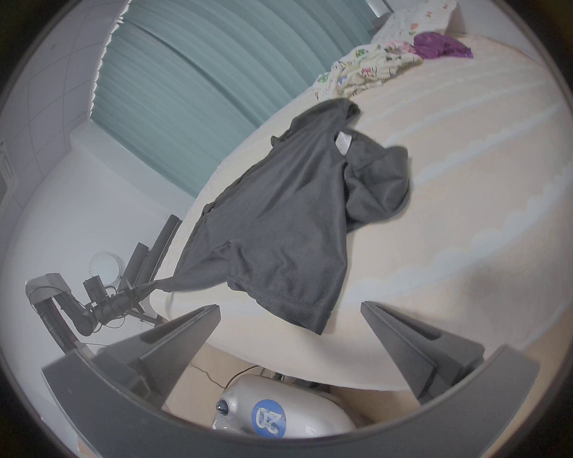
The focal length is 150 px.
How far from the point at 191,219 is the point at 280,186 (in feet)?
2.382

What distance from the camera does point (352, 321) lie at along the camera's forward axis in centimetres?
8.7

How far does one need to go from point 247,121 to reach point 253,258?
176.6cm

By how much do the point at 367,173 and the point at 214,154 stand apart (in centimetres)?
213.9

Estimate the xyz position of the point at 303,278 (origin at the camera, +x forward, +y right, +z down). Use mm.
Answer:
(125, 15, 41)

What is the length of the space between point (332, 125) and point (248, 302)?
0.971ft

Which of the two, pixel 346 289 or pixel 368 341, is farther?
pixel 346 289

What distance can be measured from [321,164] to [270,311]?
18.2cm

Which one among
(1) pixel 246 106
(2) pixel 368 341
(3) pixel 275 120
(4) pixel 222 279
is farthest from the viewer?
(1) pixel 246 106

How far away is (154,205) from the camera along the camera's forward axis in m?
1.944

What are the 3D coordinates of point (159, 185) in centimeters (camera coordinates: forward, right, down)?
(199.1, -202.5, -71.0)

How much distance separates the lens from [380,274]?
0.092 meters

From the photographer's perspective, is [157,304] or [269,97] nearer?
[157,304]

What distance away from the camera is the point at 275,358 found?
0.365 feet

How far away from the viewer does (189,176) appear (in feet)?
6.883

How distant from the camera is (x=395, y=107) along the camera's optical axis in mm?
167

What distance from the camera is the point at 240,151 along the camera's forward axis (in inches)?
36.54

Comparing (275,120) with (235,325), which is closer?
(235,325)

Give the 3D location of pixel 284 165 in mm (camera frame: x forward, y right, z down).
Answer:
(282, -3, -122)

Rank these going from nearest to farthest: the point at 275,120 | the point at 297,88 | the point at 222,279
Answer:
1. the point at 222,279
2. the point at 275,120
3. the point at 297,88

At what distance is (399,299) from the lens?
0.249 ft

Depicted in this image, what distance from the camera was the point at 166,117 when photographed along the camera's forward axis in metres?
1.324

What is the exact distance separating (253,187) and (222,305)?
0.246 m
